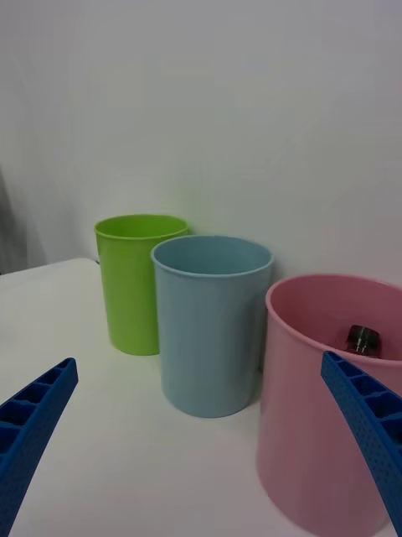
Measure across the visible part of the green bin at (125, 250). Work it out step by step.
True span: about 26.7 cm
Edge pixels: (141, 215), (141, 354)
Span in pixels = 354 - 215 = 139 px
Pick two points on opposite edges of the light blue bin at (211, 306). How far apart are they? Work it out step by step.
True span: about 26.6 cm
Edge pixels: (212, 236), (212, 416)
Span in pixels = 416 - 236 = 180 px
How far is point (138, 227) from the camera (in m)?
0.654
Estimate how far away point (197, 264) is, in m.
0.531
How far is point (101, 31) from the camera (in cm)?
69.2
